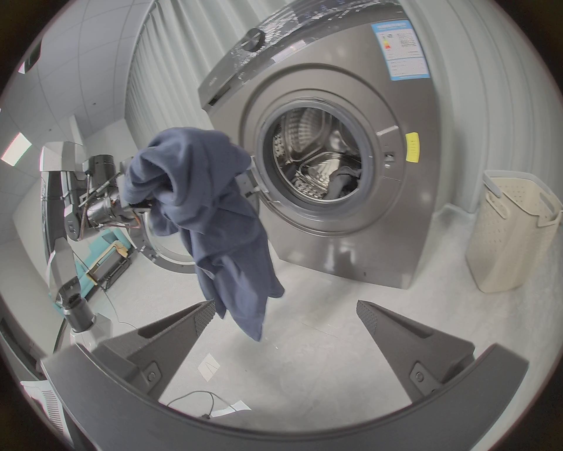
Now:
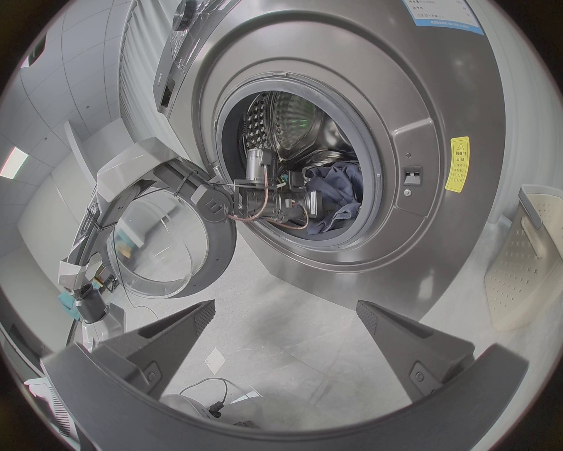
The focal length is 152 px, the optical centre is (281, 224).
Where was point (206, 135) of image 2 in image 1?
[249, 129]
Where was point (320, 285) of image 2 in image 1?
[325, 260]
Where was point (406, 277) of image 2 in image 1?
[395, 231]
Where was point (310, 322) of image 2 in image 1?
[316, 298]
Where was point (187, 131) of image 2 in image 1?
[230, 125]
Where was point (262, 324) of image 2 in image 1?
[271, 304]
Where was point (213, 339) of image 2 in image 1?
[220, 323]
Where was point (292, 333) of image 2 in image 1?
[300, 309]
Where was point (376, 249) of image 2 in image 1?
[372, 210]
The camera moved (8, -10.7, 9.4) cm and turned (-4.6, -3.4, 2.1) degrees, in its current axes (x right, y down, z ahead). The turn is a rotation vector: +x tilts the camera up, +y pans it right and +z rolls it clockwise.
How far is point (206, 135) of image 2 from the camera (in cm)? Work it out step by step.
In image 1: (249, 129)
Lens distortion: too large to triangulate
Estimated depth ~ 27.4 cm
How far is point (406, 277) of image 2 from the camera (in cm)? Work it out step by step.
In image 1: (395, 231)
Lens distortion: too large to triangulate
Estimated depth ~ 20.6 cm
